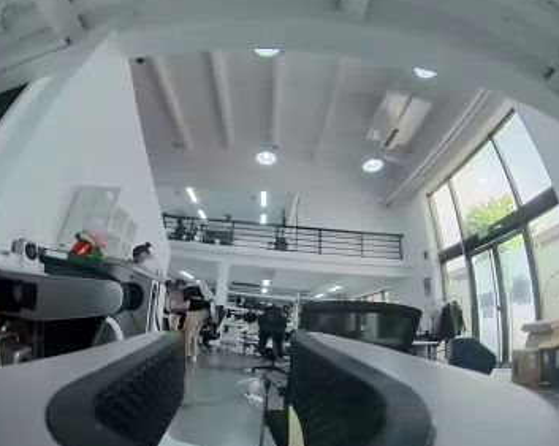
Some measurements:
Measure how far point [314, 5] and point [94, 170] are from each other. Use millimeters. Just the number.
2523

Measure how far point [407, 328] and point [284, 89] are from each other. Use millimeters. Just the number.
5709

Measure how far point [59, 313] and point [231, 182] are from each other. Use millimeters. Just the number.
7069

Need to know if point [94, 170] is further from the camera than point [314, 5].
Yes.

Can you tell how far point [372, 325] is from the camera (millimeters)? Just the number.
827

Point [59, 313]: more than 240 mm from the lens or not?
No.

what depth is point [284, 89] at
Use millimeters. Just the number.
5292

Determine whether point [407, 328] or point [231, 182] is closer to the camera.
point [407, 328]

